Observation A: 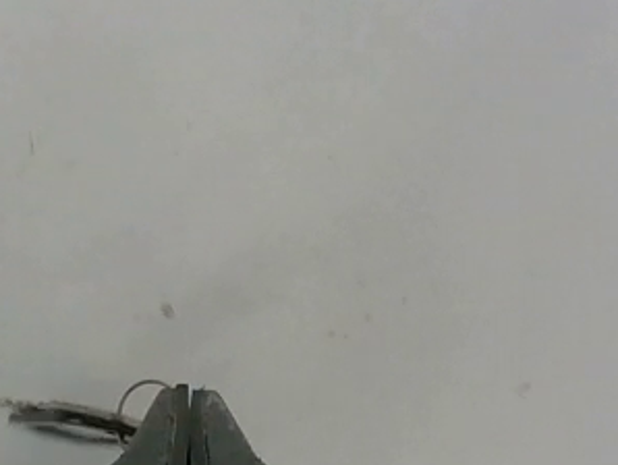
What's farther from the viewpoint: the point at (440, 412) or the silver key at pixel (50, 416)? The point at (440, 412).
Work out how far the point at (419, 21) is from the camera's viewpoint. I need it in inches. 13.6 inches.
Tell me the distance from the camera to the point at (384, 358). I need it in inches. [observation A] 11.1 inches.
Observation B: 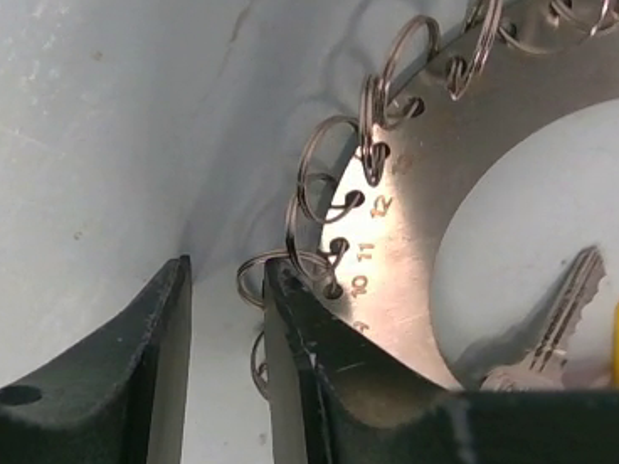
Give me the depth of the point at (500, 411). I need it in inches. 1.4 inches.
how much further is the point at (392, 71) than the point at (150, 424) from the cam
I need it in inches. 2.5 inches.
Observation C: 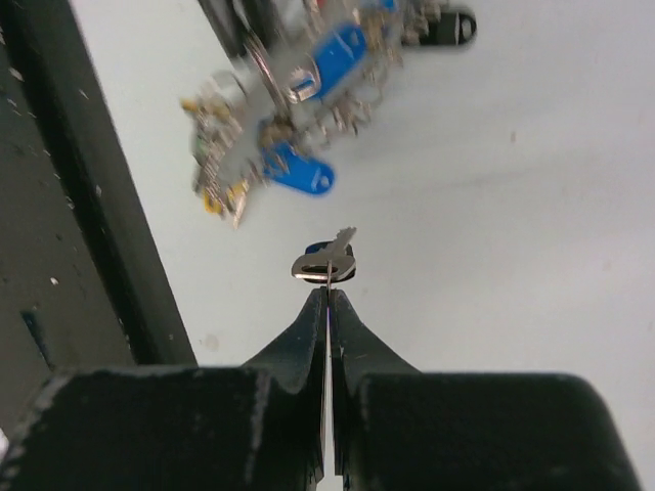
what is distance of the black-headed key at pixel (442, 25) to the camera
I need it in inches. 9.2 inches.
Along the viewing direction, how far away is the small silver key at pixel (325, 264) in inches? 6.9 inches.
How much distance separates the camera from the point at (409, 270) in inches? 11.9 inches.
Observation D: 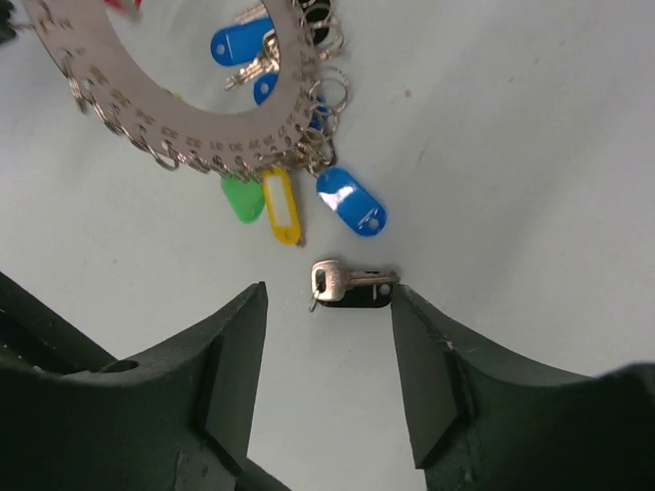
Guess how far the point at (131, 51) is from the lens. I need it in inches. 10.2 inches.
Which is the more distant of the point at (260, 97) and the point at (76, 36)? The point at (260, 97).
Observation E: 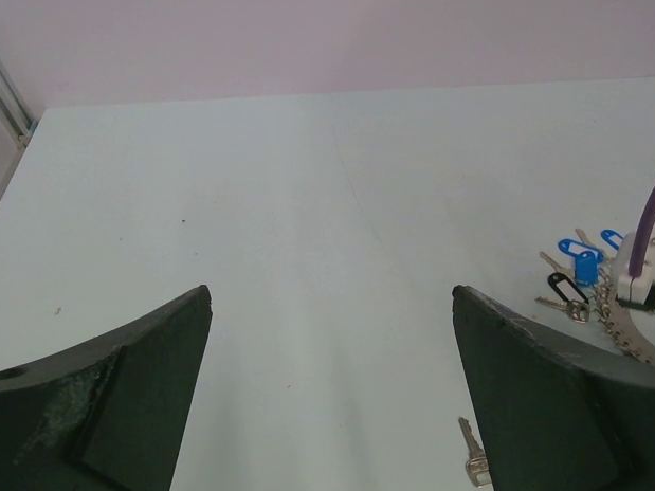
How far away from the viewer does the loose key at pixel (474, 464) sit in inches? 12.7 inches.
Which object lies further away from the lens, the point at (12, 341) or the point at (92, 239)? The point at (92, 239).
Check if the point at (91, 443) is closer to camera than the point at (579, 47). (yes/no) Yes.
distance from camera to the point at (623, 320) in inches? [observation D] 9.0 inches.
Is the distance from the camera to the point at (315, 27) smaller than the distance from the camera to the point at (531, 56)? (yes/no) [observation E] Yes.
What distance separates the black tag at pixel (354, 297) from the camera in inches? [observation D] 9.7 inches.
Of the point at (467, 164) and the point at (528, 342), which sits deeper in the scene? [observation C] The point at (528, 342).
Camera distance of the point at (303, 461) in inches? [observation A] 10.1 inches.
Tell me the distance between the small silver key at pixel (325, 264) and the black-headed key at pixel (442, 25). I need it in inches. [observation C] 6.5 inches.
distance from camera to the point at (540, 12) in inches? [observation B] 5.3 inches.
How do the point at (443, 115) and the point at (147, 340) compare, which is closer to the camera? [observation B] The point at (147, 340).
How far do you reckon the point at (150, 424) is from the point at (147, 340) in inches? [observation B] 0.8 inches.
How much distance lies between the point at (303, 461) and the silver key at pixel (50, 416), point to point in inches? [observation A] 3.2 inches.
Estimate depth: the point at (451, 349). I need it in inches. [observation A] 11.5 inches.
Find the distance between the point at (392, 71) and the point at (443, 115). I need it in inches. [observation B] 0.6 inches.
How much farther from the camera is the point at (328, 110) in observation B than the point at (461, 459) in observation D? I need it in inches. 2.6 inches.
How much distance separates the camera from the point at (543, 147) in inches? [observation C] 10.8 inches.
